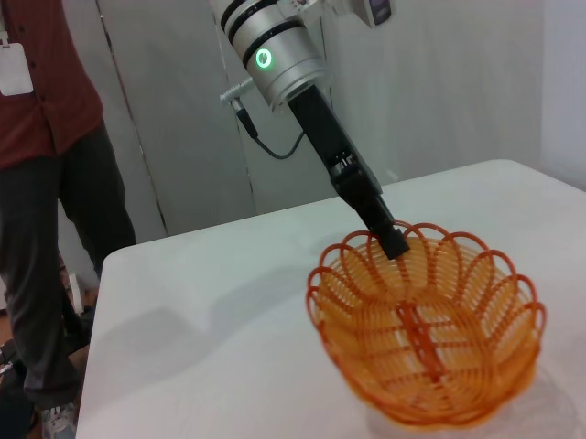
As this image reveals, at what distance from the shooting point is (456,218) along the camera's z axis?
703 millimetres

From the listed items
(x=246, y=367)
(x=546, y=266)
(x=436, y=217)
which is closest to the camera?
(x=246, y=367)

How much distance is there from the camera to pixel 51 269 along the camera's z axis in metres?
1.29

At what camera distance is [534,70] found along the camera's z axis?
81.5 cm

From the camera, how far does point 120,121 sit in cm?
194.4

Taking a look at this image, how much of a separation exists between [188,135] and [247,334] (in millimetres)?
1587

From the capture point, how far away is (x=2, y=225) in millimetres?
1190

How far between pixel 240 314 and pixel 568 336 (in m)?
0.30

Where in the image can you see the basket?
(426, 339)

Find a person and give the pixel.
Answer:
(45, 183)

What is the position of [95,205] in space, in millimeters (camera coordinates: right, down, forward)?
(-506, -40, 1388)

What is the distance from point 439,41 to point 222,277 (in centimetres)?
71.6

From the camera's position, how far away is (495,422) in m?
0.40

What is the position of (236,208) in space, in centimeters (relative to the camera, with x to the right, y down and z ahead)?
(-24.9, -4.9, 219.7)

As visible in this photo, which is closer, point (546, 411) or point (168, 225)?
point (546, 411)

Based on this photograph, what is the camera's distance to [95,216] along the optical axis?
140.4 centimetres

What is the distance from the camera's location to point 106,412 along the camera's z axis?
1.510ft

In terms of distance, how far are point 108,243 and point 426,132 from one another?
850 mm

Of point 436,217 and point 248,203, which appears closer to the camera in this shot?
point 436,217
